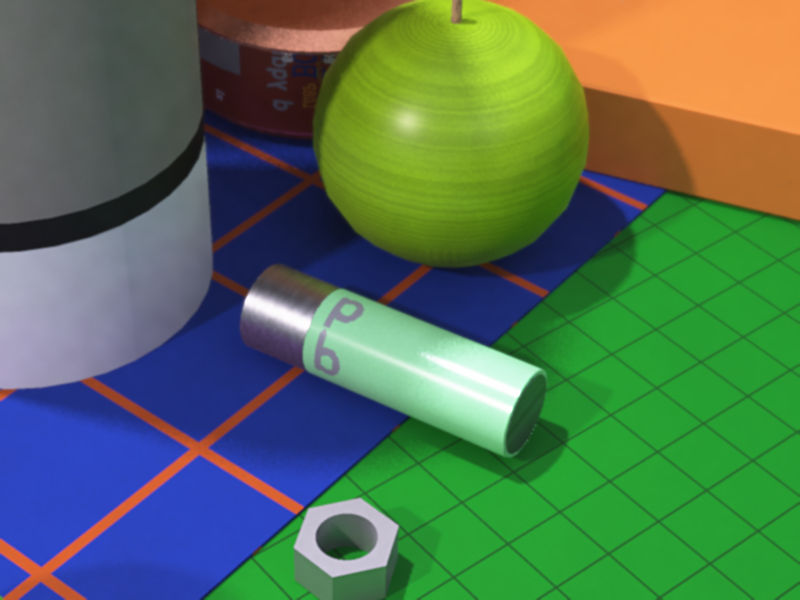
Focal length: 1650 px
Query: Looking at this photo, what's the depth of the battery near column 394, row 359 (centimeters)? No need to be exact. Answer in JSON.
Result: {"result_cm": 37}
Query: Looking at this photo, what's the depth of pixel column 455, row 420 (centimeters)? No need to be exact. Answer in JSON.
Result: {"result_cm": 36}
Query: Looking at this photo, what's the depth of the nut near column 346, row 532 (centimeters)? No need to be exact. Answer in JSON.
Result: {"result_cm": 35}
